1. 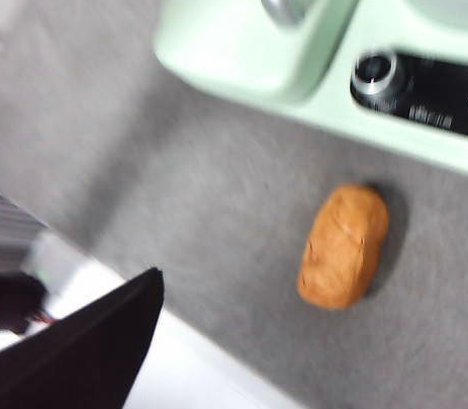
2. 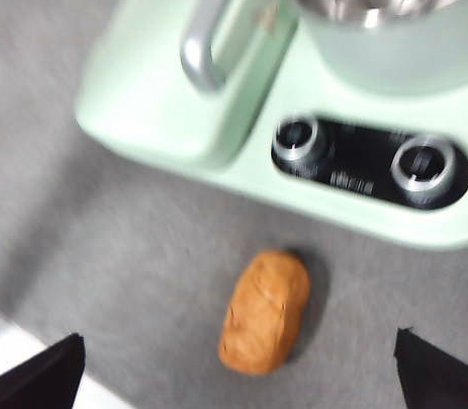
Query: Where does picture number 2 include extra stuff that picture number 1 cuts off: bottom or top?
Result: top
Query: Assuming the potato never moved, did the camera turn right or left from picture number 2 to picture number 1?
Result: left
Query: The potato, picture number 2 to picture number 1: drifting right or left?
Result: right
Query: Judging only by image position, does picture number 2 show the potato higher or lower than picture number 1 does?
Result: lower
